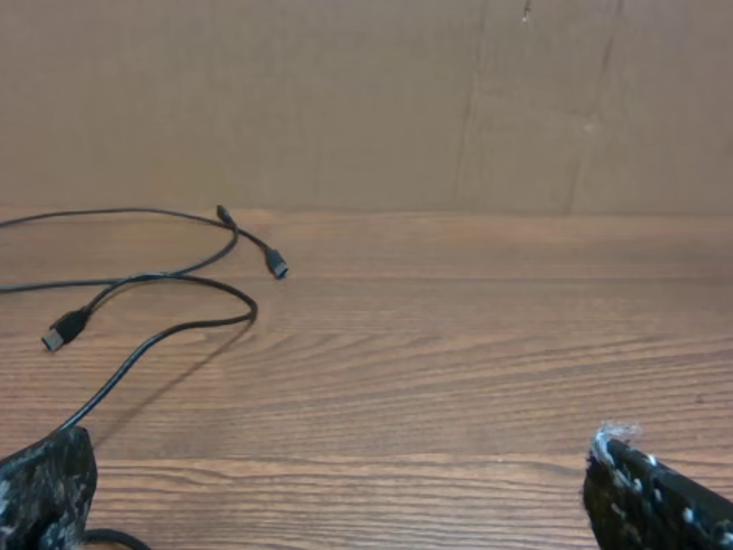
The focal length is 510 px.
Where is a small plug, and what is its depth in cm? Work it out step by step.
Pixel: (69, 327)
Edges: (45, 346), (89, 311)
Size in pixels = √((89 - 45)² + (346 - 311)²) = 56 px
Physical size ≈ 4.3 cm
Depth = focal length × physical size / size in pixels = 510 × 4.3 / 56 = 39.2 cm
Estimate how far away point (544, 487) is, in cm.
28.4
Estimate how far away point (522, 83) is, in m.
0.56
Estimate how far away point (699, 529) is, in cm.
6.6
